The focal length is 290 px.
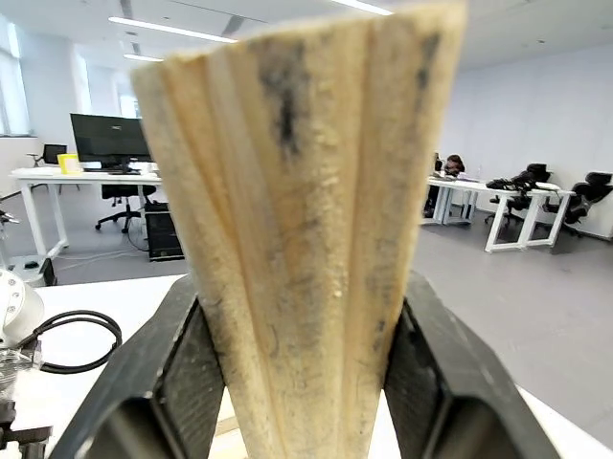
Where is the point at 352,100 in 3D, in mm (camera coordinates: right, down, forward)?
(11, -31, 61)

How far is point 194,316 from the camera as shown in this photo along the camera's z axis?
2.42 inches

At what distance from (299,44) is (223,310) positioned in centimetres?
5.7

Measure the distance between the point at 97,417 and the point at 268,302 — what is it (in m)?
0.04

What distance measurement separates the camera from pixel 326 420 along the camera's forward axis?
0.08 m

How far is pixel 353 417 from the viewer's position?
81 mm

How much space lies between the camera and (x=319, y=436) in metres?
0.08

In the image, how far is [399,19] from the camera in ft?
0.20

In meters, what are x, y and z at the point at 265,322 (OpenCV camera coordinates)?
(-0.008, 0.017, 0.065)

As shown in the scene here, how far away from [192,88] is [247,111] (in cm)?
1.2

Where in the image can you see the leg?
[307,239]

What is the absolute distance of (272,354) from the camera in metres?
0.07

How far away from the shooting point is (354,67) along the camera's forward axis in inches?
2.32

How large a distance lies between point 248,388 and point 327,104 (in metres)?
0.07

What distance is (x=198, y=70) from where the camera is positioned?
0.198 ft
